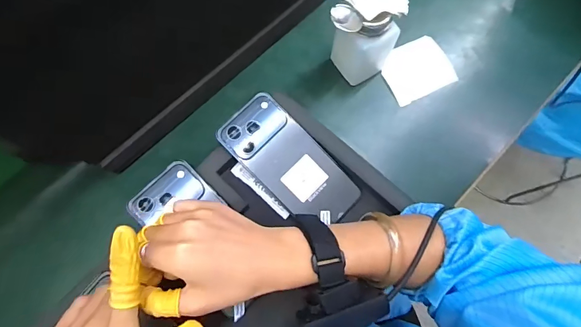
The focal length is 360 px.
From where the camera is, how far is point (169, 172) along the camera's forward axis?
0.373 metres

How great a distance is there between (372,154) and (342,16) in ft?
0.549

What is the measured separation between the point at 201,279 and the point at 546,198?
1309 millimetres

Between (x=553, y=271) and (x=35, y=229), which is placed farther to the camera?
(x=35, y=229)

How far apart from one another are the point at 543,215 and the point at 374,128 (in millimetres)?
1088

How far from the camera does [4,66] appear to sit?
22.0 cm

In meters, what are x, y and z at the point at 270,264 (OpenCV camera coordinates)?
(-0.016, 0.077, 0.271)

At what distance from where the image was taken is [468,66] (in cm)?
44.9

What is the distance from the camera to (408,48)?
46.2 cm

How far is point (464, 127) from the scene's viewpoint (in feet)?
1.403

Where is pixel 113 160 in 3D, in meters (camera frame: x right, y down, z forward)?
(-0.195, -0.003, 0.391)

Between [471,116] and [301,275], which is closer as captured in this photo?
[301,275]

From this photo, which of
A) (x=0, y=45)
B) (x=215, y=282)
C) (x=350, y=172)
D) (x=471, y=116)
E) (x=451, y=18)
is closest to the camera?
(x=0, y=45)

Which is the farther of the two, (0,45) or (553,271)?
(553,271)

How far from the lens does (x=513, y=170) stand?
1.203m

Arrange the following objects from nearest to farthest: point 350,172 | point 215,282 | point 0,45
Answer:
1. point 0,45
2. point 215,282
3. point 350,172

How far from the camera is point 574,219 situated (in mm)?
1180

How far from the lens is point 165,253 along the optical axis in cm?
25.5

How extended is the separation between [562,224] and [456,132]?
1.060m

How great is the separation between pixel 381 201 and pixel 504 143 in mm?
173

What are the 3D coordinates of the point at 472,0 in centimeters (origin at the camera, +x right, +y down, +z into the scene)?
(24.2, -21.6, 47.2)

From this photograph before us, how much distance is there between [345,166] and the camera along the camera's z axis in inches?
15.41

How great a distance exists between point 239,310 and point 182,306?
0.118 m
